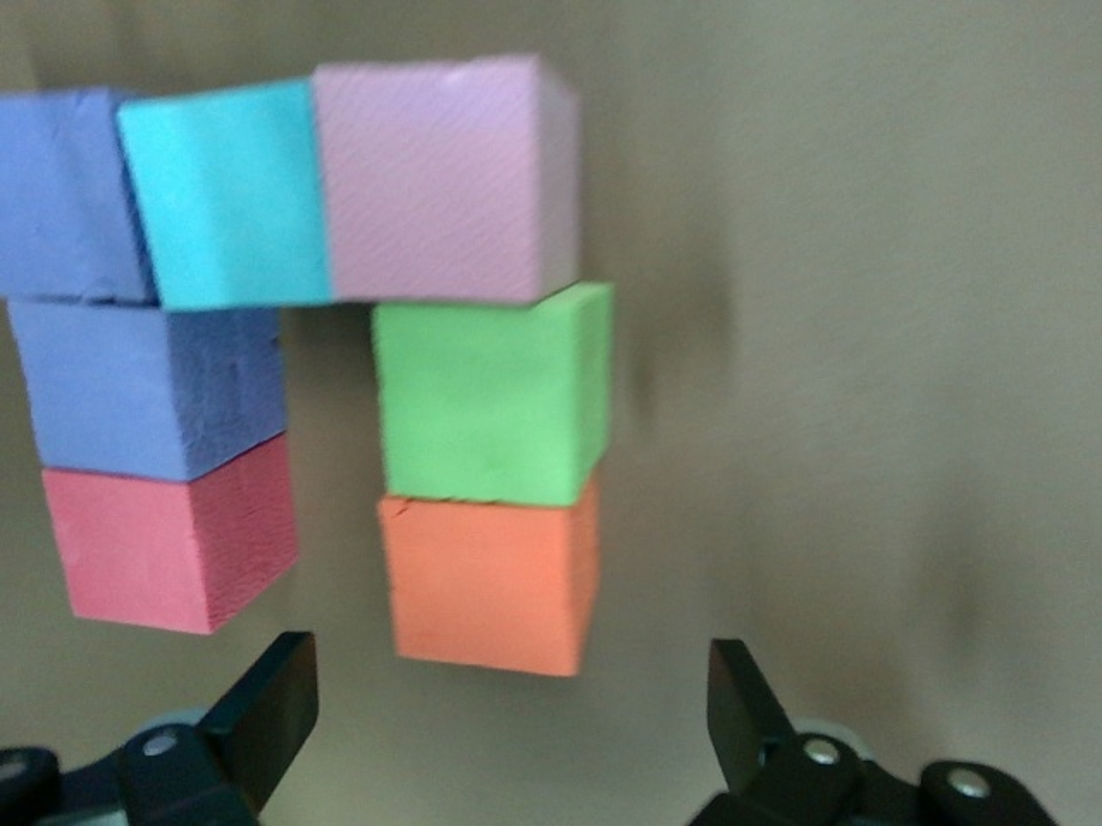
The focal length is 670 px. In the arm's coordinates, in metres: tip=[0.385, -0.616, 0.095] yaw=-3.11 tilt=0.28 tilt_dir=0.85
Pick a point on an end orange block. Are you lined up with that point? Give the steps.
End orange block: at (491, 577)
Spot straight below the gripper: (550, 582)
Gap right in the picture ≈ -0.018 m
Gap up in the picture ≈ 0.000 m
Picture right, in the arm's axes = (cos(yaw), sin(yaw)) = (cos(-3.11), sin(-3.11)) = (-1.000, -0.032)
Picture up, in the arm's axes = (-sin(yaw), cos(yaw)) = (0.032, -1.000)
Move = gap right * picture right + gap up * picture up = -0.018 * (-1.000, -0.032) + 0.000 * (0.032, -1.000) = (0.018, 0.001) m
New position = tip + move = (0.385, -0.616) + (0.018, 0.001) = (0.403, -0.615) m
Distance to move = sqrt(0.018^2 + 0.001^2) = 0.018 m
Lined up (within 0.02 m)? 0.018 < 0.02, so yes
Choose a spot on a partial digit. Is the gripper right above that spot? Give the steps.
Partial digit: at (231, 215)
Spot straight below the gripper: (550, 582)
Gap right in the picture ≈ -0.090 m
Gap up in the picture ≈ 0.110 m
Picture right, in the arm's axes = (cos(yaw), sin(yaw)) = (cos(-3.11), sin(-3.11)) = (-1.000, -0.032)
Picture up, in the arm's axes = (-sin(yaw), cos(yaw)) = (0.032, -1.000)
Move = gap right * picture right + gap up * picture up = -0.090 * (-1.000, -0.032) + 0.110 * (0.032, -1.000) = (0.094, -0.107) m
New position = tip + move = (0.385, -0.616) + (0.094, -0.107) = (0.479, -0.723) m
Distance to move = sqrt(0.094^2 + (-0.107)^2) = 0.142 m
Lined up (within 0.02 m)? 0.142 >= 0.02, so no
